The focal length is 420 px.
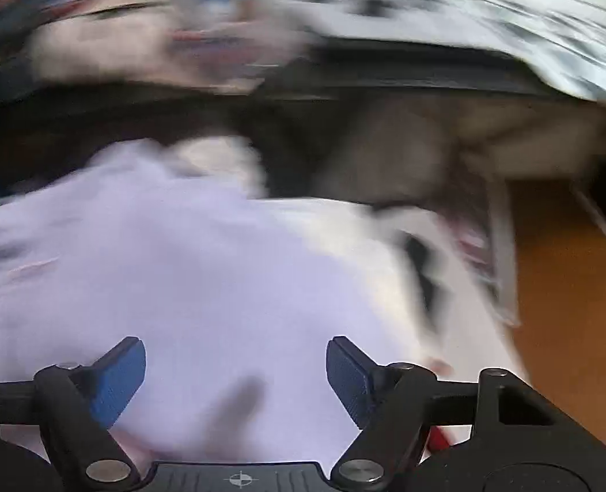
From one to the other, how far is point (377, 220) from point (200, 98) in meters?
0.284

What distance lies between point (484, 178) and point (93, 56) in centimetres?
103.9

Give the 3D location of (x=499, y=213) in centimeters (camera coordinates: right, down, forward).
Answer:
(55.2, -8.8, 112.1)

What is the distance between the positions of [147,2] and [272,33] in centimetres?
19.9

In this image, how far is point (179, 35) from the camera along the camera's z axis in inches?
24.74

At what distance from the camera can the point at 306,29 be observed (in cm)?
57.4

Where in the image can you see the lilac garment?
(140, 278)

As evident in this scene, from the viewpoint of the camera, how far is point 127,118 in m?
0.524

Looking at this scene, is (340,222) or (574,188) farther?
(574,188)

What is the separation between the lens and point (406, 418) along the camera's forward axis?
7.6 cm

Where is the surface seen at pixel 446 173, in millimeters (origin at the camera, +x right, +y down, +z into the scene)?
(372, -182, 1061)

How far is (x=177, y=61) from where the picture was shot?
56.6cm

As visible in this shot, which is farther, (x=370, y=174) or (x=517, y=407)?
(x=370, y=174)

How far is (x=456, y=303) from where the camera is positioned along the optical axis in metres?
0.561

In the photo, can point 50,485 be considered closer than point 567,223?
Yes

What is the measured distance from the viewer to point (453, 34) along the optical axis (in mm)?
598

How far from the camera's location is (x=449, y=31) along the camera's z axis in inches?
23.83

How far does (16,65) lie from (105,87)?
15.9 cm
